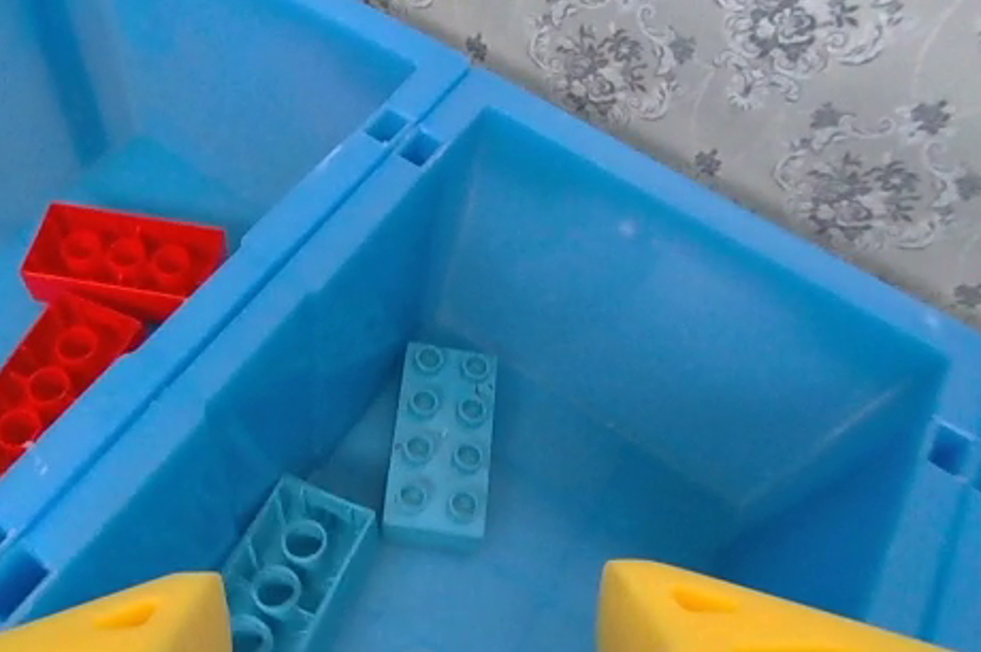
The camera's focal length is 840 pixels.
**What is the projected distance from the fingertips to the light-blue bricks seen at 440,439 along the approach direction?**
~15.4 centimeters

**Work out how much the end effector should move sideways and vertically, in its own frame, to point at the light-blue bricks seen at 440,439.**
1.1 centimeters to the right; 8.7 centimeters down

